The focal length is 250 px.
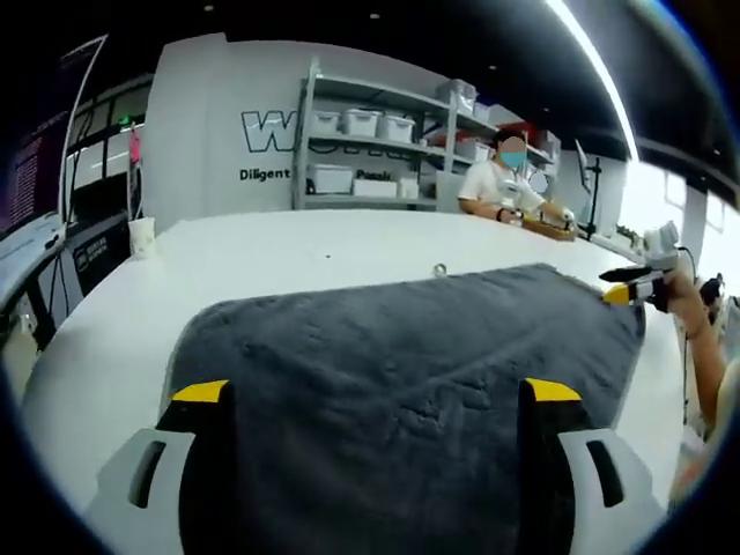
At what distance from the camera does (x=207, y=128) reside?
5.411 ft

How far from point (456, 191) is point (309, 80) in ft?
5.168

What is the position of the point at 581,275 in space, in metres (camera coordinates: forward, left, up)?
(0.484, -0.553, 0.006)

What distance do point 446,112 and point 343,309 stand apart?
114.32 inches

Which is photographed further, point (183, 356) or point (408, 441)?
point (183, 356)

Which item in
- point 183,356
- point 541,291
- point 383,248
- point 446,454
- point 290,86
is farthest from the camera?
point 290,86

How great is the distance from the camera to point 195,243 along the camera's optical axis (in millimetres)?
479

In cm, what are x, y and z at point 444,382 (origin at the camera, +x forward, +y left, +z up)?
(17.2, -5.4, -8.1)

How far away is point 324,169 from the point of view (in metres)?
2.087

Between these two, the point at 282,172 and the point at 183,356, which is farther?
the point at 282,172

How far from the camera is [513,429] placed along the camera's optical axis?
12.9cm

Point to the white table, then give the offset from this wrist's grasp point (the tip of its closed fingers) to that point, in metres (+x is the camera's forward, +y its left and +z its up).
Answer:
[289,243], offset (0.384, 0.182, 0.125)

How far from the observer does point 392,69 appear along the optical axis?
2.192 meters

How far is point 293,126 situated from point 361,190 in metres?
1.044

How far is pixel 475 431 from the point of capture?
5.18 inches

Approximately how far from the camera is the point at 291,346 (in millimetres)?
201

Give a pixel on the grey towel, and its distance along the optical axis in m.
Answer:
(405, 347), 0.213 m

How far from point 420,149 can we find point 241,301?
238.4cm

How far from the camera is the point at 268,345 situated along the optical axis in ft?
0.651
